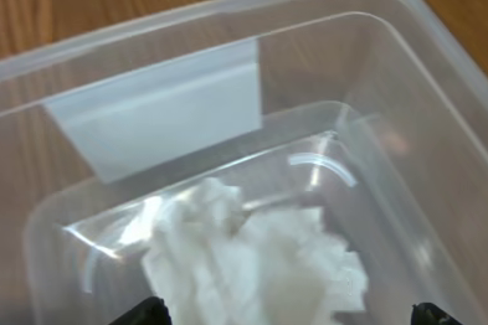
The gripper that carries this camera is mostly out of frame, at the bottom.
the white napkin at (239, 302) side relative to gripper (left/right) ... left
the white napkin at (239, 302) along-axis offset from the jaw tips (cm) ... 6
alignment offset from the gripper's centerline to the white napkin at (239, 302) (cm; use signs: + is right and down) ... [-2, 5]
